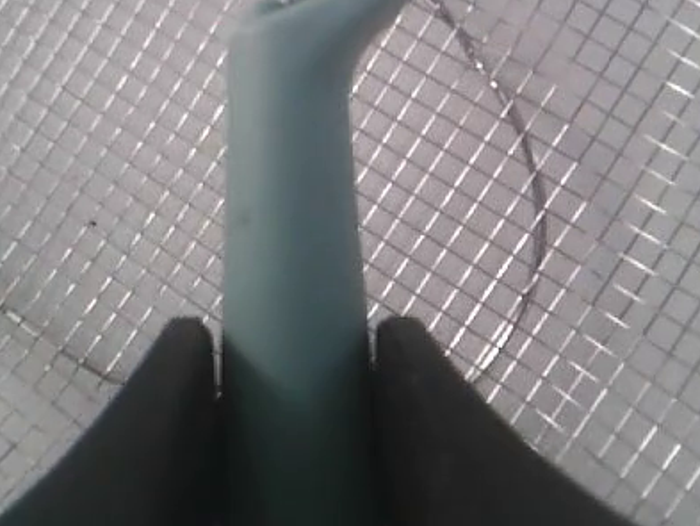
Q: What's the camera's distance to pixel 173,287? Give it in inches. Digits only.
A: 8.2
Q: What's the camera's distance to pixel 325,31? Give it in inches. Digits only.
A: 4.5
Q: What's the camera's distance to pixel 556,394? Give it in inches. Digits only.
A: 7.8
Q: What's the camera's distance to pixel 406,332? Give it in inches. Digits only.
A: 4.3
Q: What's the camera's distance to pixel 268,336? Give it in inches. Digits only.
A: 4.2
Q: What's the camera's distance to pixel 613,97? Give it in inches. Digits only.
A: 7.7
